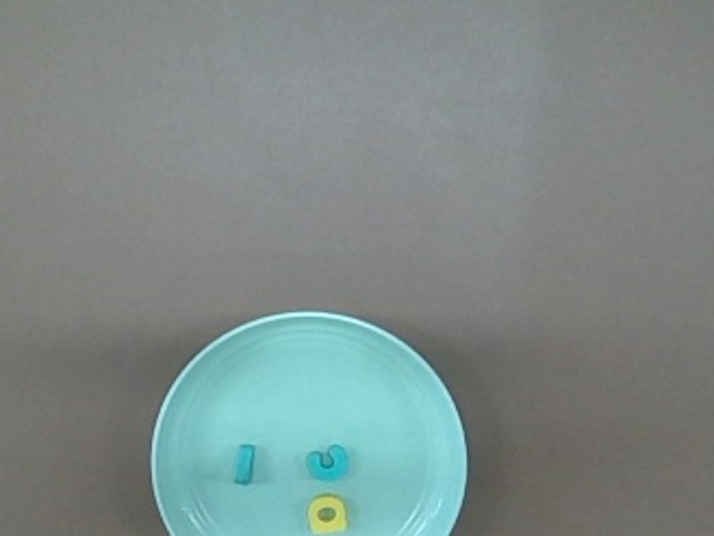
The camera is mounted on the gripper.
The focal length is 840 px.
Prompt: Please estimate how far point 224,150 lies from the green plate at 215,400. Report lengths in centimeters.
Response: 15.6

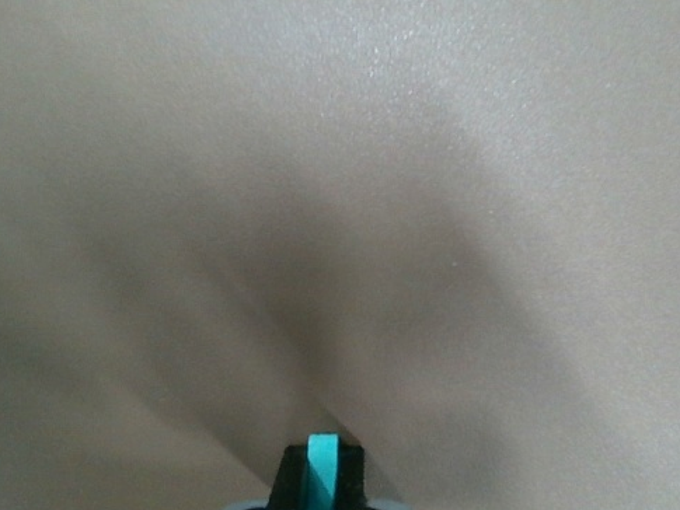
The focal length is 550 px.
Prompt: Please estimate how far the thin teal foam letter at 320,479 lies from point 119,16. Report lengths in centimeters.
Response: 12.8

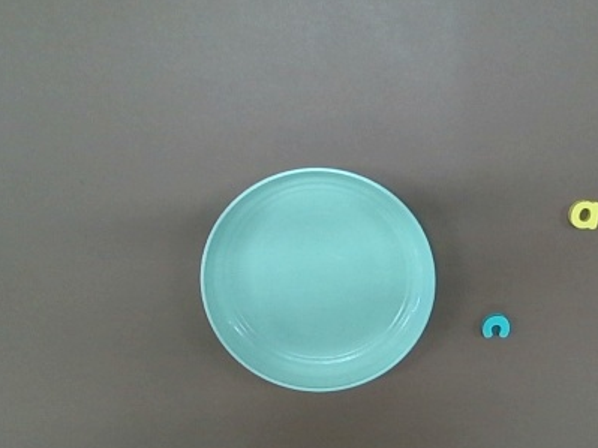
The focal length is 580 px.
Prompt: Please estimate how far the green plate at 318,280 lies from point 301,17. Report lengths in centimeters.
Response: 21.7

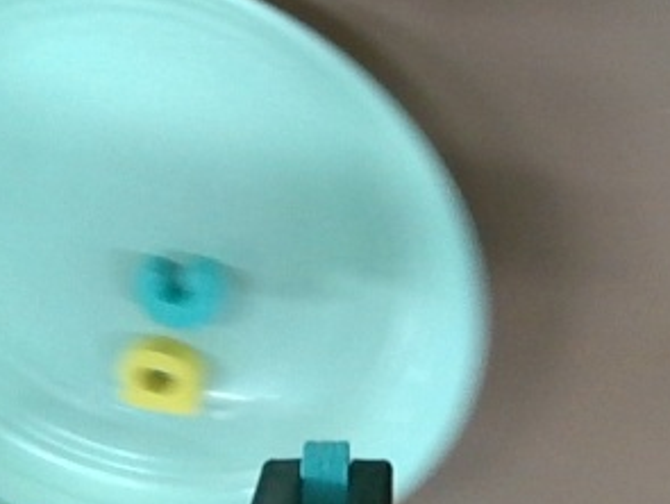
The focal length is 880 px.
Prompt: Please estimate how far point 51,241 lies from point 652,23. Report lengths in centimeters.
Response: 17.8

